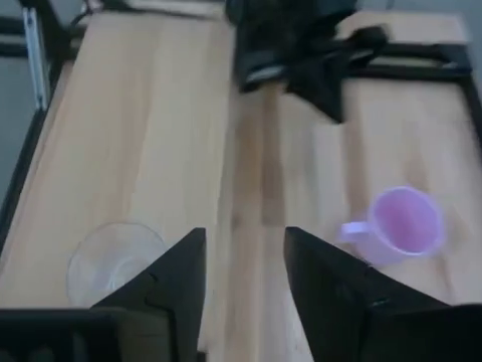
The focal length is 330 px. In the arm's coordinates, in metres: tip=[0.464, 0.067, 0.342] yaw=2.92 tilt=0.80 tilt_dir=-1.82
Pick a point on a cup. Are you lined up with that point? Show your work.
Cup: pixel (399, 234)
Where the gripper would land if lowered straight down: (214, 311)
Offset right in the image ≈ 0.246 m
Offset up in the image ≈ 0.092 m
Image right, in the arm's axes = (cos(yaw), sin(yaw)) = (cos(2.92), sin(2.92)) = (-0.976, 0.220)
Image up, in the arm's axes = (-sin(yaw), cos(yaw)) = (-0.220, -0.976)
Move = offset right × image right + offset up × image up = 0.246 × (-0.976, 0.220) + 0.092 × (-0.220, -0.976) = (-0.260, -0.036) m
Goal = tip + move = (0.464, 0.067) + (-0.260, -0.036) = (0.204, 0.031) m
Length of the move = √((-0.260)² + (-0.036)²) = 0.262 m
Lined up (within 0.02 m)? 0.262 ≥ 0.02, so no
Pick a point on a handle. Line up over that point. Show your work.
Handle: pixel (351, 229)
Where the gripper would land if lowered straight down: (214, 311)
Offset right in the image ≈ 0.166 m
Offset up in the image ≈ 0.088 m
Image right, in the arm's axes = (cos(yaw), sin(yaw)) = (cos(2.92), sin(2.92)) = (-0.976, 0.220)
Image up, in the arm's axes = (-sin(yaw), cos(yaw)) = (-0.220, -0.976)
Move = offset right × image right + offset up × image up = 0.166 × (-0.976, 0.220) + 0.088 × (-0.220, -0.976) = (-0.181, -0.049) m
Goal = tip + move = (0.464, 0.067) + (-0.181, -0.049) = (0.283, 0.018) m
Length of the move = √((-0.181)² + (-0.049)²) = 0.188 m
Already lined up (within 0.02 m)? 0.188 ≥ 0.02, so no
